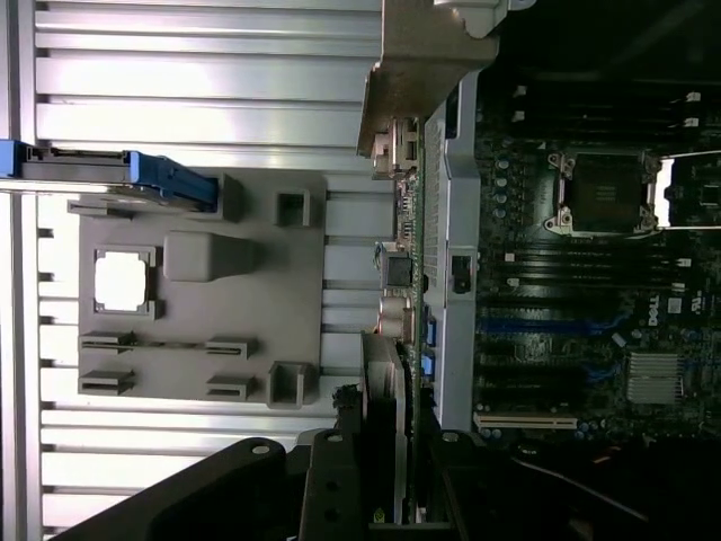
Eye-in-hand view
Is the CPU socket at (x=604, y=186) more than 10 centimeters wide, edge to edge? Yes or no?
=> no
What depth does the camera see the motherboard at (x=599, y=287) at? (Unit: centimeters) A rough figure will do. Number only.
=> 38
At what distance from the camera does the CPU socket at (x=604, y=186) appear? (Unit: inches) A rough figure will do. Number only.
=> 15
